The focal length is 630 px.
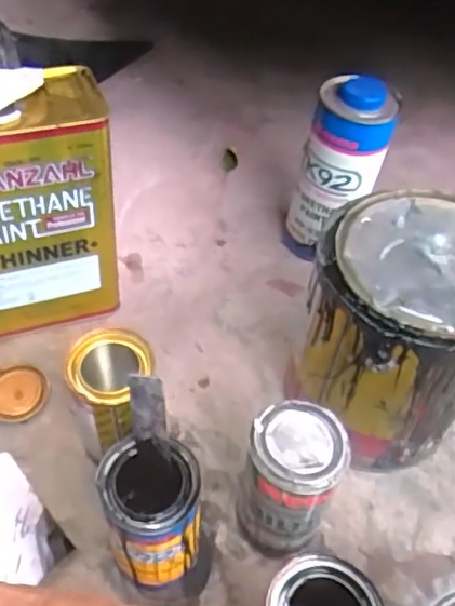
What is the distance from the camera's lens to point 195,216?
2.681 feet

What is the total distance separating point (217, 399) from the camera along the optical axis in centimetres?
63.9

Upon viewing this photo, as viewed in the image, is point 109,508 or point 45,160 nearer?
point 109,508

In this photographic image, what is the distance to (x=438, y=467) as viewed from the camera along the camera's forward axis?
0.607 m

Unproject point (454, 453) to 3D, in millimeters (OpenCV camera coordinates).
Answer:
(214, 141, 619)

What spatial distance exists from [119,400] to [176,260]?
30.7 cm

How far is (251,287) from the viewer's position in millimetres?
734

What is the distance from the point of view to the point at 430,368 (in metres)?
0.467

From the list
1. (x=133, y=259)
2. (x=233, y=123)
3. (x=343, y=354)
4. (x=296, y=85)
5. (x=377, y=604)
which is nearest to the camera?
(x=377, y=604)

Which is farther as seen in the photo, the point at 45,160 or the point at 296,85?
the point at 296,85

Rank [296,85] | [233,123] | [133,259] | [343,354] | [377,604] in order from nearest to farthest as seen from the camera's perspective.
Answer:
1. [377,604]
2. [343,354]
3. [133,259]
4. [233,123]
5. [296,85]

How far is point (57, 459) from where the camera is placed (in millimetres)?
590

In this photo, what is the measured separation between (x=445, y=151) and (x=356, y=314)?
547 millimetres

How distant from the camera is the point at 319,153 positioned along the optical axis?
656 mm

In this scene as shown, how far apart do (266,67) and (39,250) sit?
2.117 ft

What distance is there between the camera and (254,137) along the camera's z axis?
90.8 cm

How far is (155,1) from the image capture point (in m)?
1.288

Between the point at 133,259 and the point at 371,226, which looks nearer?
the point at 371,226

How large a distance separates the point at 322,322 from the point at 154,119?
54.8 cm

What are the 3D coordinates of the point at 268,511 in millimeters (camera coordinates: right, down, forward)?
(30, 157, 488)

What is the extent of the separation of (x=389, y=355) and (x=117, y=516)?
0.224 m

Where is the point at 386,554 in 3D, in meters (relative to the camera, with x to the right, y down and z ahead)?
(0.135, 0.214, 0.559)

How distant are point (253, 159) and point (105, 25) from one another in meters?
0.514
